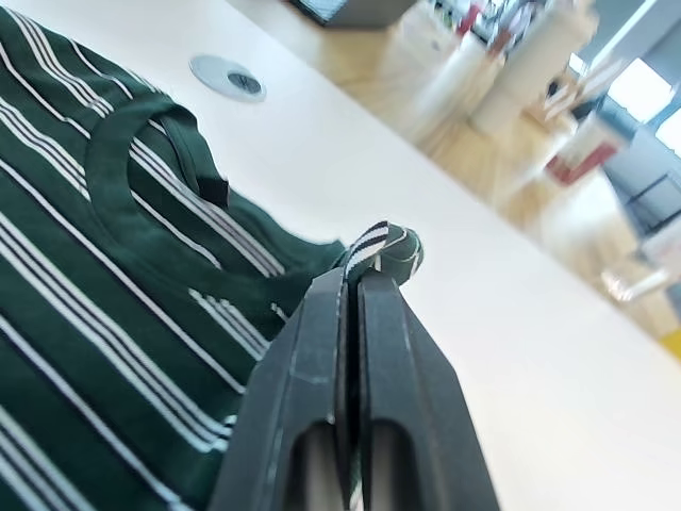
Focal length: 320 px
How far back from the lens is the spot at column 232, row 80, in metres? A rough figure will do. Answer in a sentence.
Looking through the camera, the spot at column 232, row 80 is about 0.25 m away.
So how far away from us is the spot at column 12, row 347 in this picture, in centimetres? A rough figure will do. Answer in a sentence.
Seen from the camera, the spot at column 12, row 347 lies at a depth of 10 cm.
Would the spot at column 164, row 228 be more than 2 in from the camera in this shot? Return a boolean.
true
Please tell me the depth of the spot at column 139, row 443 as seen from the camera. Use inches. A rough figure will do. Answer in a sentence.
The distance between the lens and the spot at column 139, row 443 is 4 in.
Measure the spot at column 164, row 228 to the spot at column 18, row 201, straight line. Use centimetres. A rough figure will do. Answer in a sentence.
The actual distance between the spot at column 164, row 228 and the spot at column 18, row 201 is close to 5 cm.
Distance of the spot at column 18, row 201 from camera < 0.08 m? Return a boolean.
false
